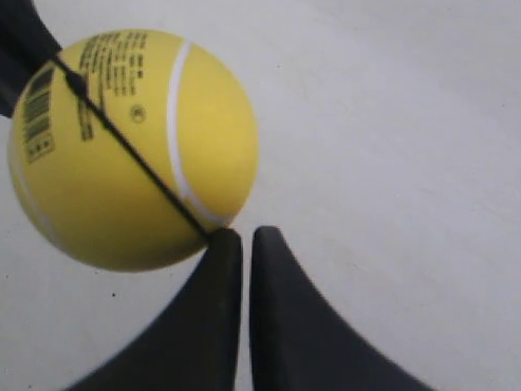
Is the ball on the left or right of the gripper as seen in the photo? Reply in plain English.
To grasp the ball, the jaws have to slide left.

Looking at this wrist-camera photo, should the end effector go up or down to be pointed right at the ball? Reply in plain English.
Per the wrist feed, pointing the jaws at the ball needs a move up.

